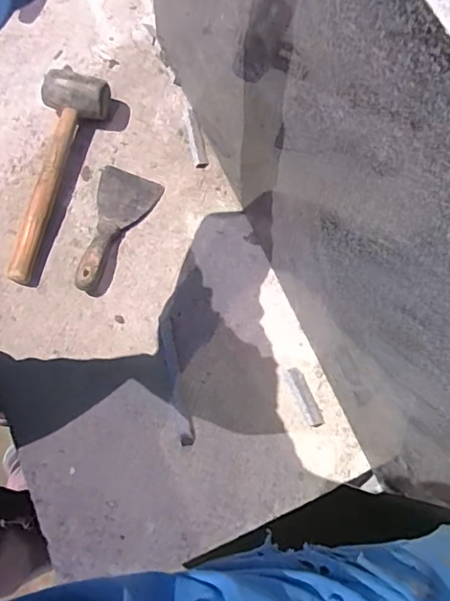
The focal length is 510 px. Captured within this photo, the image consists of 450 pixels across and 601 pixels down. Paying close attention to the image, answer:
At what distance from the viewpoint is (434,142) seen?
0.992 feet

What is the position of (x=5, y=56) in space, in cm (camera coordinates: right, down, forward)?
(-37.2, -41.4, 84.9)

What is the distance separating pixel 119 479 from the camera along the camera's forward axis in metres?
0.677

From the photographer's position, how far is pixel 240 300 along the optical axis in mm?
747

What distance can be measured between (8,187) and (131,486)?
48.4 centimetres

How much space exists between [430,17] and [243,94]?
0.621 m

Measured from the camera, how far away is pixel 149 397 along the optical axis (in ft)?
2.311

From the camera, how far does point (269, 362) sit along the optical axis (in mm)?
721

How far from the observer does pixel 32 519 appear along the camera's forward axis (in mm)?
682

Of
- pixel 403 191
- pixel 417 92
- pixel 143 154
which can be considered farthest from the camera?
pixel 143 154

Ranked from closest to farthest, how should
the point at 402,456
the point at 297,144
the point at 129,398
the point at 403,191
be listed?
the point at 403,191, the point at 297,144, the point at 402,456, the point at 129,398

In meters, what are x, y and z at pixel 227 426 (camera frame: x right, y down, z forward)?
(0.004, 0.171, 0.700)

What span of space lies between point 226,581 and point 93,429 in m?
0.395

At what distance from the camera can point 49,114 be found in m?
0.829

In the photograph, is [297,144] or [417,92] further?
[297,144]

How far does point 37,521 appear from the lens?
66.6 centimetres

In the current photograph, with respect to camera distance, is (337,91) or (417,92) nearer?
(417,92)

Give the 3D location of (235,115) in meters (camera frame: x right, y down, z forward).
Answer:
(0.017, -0.309, 0.845)

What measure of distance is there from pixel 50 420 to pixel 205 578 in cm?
41.7

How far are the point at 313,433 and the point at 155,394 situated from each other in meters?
0.222

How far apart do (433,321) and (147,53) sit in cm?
71.1

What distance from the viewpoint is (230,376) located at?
2.346 ft

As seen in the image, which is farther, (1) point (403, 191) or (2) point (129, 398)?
(2) point (129, 398)
